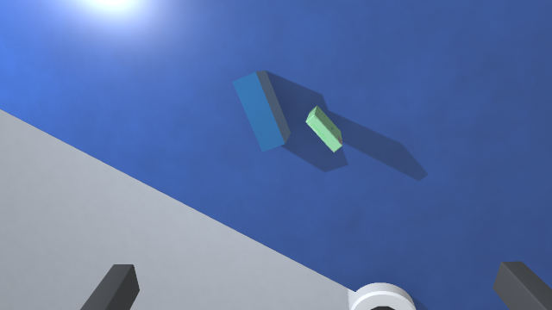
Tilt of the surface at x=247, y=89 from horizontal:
0 degrees
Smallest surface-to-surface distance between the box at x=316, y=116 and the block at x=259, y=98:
3 cm
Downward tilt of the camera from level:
71 degrees
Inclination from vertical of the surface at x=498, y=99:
90 degrees
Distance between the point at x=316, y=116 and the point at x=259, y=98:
7 cm
